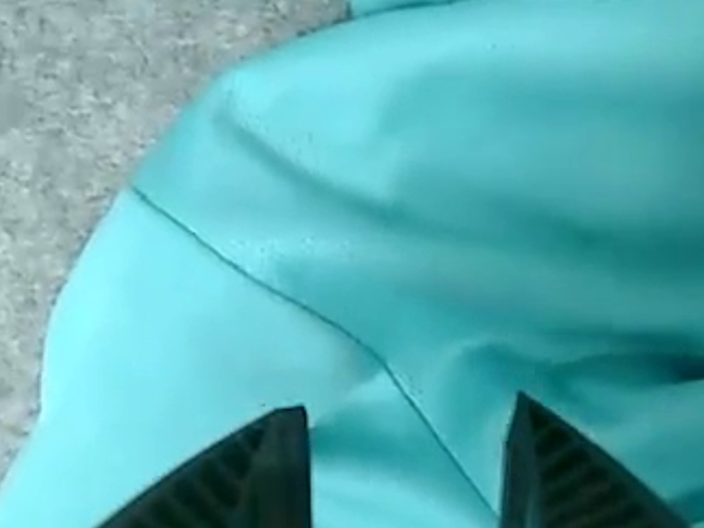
Point (379, 27) is at a depth of 15.1 cm.
The estimated depth of the teal shirt at (652, 137) from the camera is 15.2 cm.
Measured from the camera, point (429, 448) sits behind point (218, 516) by 5.9 cm.
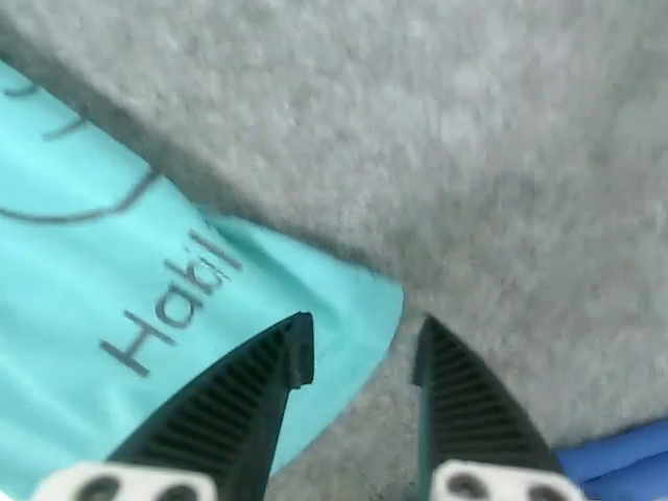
The printed lettering at (171, 314) is at a depth of 16.0 cm.
The estimated depth of point (181, 139) from the camera is 15.1 cm.
Measured from the camera, point (629, 112) sits behind point (67, 477) by 9.1 cm.
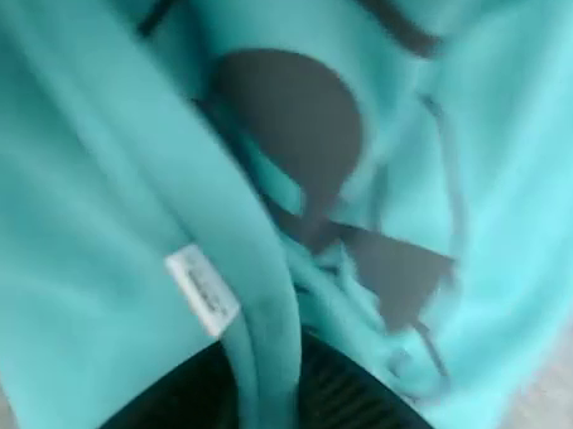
Point (231, 428) is at a depth of 10.7 cm.
The estimated depth of point (140, 5) from the camera is 10.9 cm.
